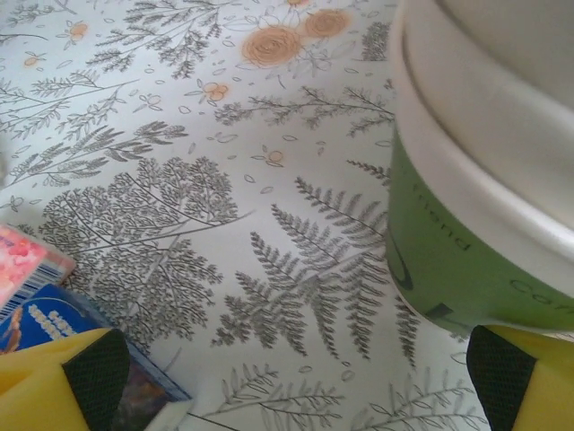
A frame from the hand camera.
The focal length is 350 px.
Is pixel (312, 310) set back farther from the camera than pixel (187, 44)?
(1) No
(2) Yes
(1) No
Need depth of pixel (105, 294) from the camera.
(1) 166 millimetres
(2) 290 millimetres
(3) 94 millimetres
(1) 166 millimetres
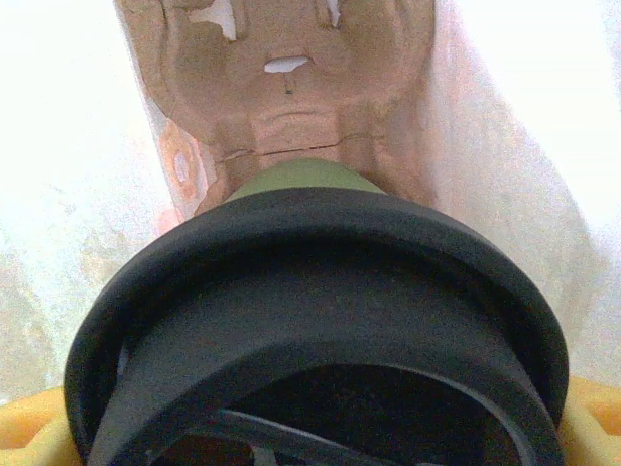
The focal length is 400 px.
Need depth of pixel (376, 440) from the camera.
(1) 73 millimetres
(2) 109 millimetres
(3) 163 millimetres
(1) 73 millimetres
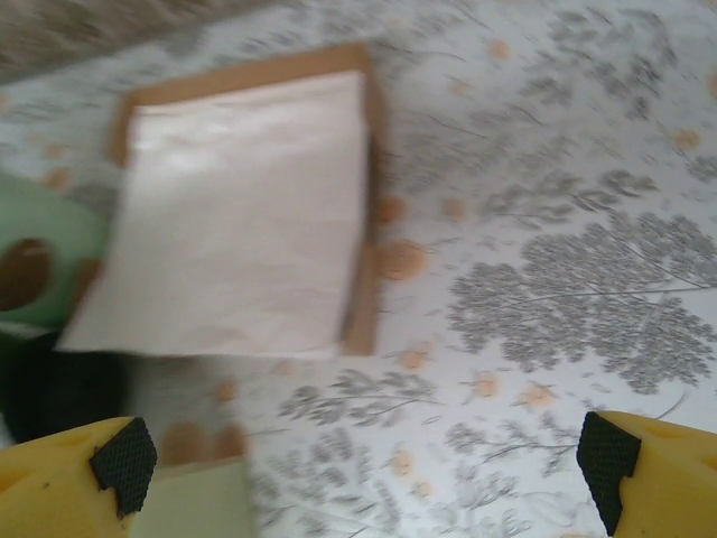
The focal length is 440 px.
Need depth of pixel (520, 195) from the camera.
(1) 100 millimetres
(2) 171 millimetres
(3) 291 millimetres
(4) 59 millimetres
(3) 291 millimetres
